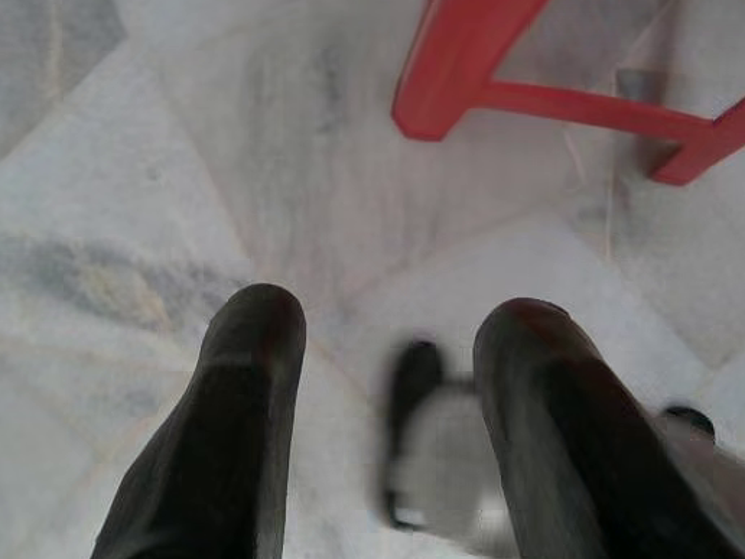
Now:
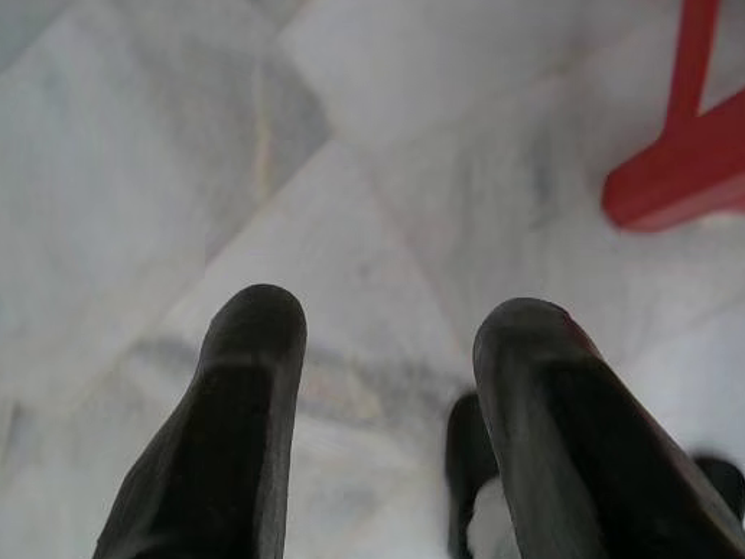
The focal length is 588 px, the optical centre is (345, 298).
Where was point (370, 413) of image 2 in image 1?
[154, 314]
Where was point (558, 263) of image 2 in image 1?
[345, 168]
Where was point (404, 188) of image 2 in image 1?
[196, 90]
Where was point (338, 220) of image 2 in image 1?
[129, 121]
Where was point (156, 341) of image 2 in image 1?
out of view
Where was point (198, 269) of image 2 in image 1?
out of view
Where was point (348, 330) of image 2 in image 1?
[135, 231]
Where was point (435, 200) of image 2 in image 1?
[226, 102]
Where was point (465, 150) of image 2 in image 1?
[258, 53]
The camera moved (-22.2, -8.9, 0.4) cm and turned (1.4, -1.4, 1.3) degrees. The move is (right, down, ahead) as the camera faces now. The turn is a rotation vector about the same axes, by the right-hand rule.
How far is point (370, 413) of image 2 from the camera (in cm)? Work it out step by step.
Same point in image 1: (154, 314)
Lens distortion: small
Without the rotation = (154, 314) rotated by (-1.4, 1.4, -1.3) degrees = (170, 332)
Parallax in x = 170 − 370 = -200 px
Pixels from centre = 170 − 345 = -175 px
Depth = (focal length × move right − pixels from centre × move ahead) ÷ parallax = (588 × (-22.2) − (-175) × 0.4) ÷ (-200) = (-13053.6 − (-70)) ÷ (-200) = -12983.6 ÷ (-200) = 64.9 cm
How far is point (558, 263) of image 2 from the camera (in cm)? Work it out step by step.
Same point in image 1: (345, 168)
Lens distortion: small
Without the rotation = (345, 168) rotated by (-1.4, 1.4, -1.3) degrees = (357, 183)
Parallax in x = 357 − 558 = -201 px
Pixels from centre = 357 − 345 = 12 px
Depth = (focal length × move right − pixels from centre × move ahead) ÷ parallax = (588 × (-22.2) − 12 × 0.4) ÷ (-201) = (-13053.6 − 4.8) ÷ (-201) = -13058.4 ÷ (-201) = 65.0 cm
